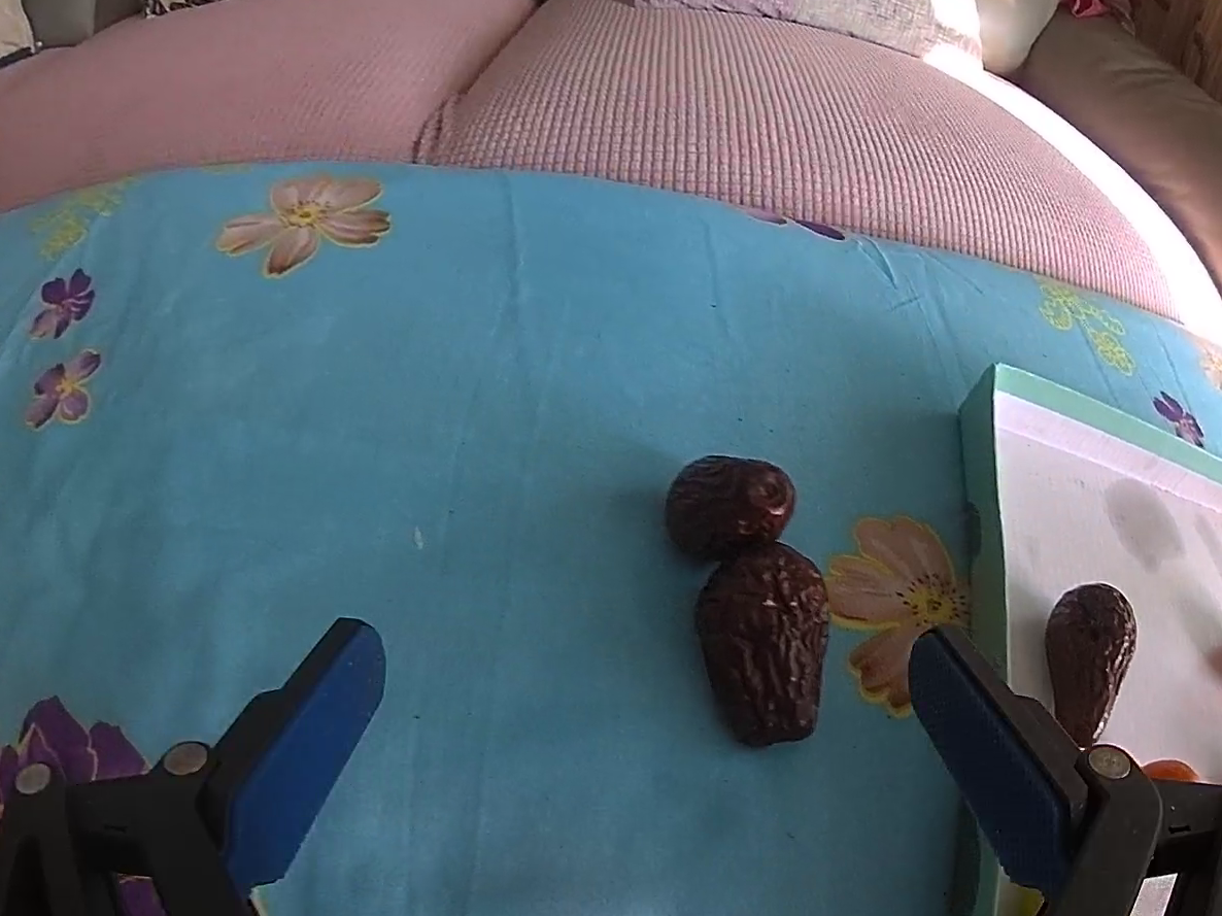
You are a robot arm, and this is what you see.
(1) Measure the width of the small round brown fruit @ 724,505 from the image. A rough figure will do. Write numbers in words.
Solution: Three centimetres
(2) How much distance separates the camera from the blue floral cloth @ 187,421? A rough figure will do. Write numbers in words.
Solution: Nineteen centimetres
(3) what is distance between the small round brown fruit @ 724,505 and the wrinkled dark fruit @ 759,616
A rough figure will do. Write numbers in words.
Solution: Three centimetres
